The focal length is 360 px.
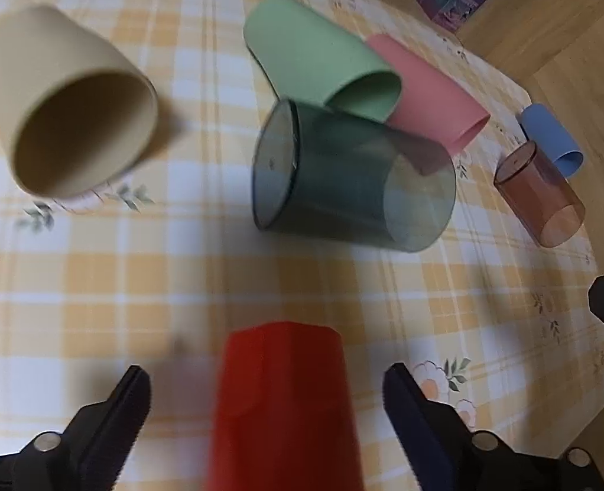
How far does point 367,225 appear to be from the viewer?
174mm

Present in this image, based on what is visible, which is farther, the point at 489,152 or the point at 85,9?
the point at 489,152

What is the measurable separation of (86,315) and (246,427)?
8.8cm

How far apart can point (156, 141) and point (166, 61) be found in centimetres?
7.3

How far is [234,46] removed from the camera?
24.8 cm

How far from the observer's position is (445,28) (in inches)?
22.69

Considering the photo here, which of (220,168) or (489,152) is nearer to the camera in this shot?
(220,168)

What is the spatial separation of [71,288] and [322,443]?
0.12 metres

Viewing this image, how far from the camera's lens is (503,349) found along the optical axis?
0.25 meters

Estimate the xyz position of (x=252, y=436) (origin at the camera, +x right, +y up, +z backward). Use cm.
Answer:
(-1.5, -6.0, -10.4)

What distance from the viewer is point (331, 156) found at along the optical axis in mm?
152

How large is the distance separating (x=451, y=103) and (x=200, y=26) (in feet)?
0.65

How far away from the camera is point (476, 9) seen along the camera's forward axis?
1.728 feet

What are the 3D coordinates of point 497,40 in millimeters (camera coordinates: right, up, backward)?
(356, 366, -505)

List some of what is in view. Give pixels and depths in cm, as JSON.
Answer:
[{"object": "red cup", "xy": [284, 415], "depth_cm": 10.6}]

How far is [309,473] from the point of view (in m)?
0.09

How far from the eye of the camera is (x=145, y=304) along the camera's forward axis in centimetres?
15.2

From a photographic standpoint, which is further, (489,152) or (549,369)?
(489,152)
